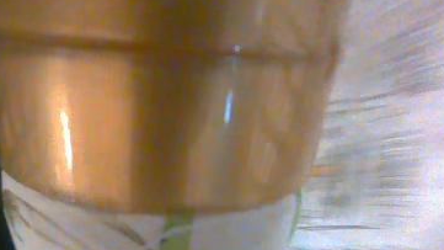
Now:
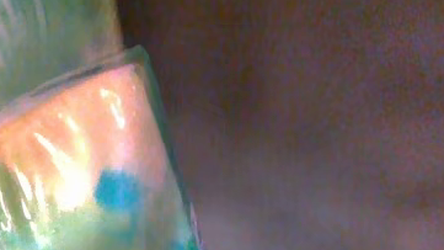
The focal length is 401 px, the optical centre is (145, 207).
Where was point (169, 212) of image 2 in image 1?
moved
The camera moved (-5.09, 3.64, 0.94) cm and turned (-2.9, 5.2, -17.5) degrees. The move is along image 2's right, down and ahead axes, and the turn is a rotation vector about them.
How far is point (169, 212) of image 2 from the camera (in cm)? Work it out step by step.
Match in image 1: it moved, so can't triangulate
Depth by eye ≈ 6.3 cm
